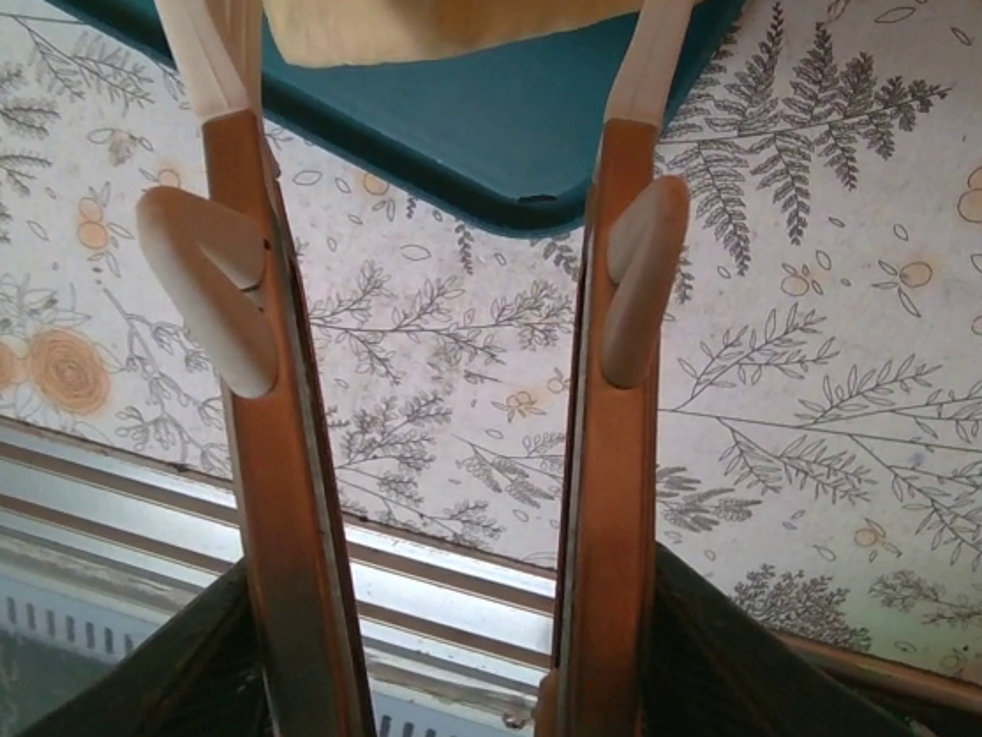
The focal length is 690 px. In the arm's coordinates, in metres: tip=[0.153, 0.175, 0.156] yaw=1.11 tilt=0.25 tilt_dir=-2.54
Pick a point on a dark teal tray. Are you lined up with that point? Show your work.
Dark teal tray: at (485, 134)
Where the gripper would land: (545, 294)
Error right in the picture ~ -0.019 m
Error up in the picture ~ 0.052 m
Picture right, in the arm's axes = (cos(yaw), sin(yaw)) = (cos(1.11), sin(1.11)) = (0.445, 0.896)
Picture up, in the arm's axes = (-sin(yaw), cos(yaw)) = (-0.896, 0.445)
Move = error right * picture right + error up * picture up = -0.019 * (0.445, 0.896) + 0.052 * (-0.896, 0.445) = (-0.055, 0.006) m
Target = tip + move = (0.153, 0.175) + (-0.055, 0.006) = (0.098, 0.181) m
Distance to move = sqrt((-0.055)**2 + 0.006**2) = 0.055 m
Lined up (within 0.02 m)? 0.055 >= 0.02, so no
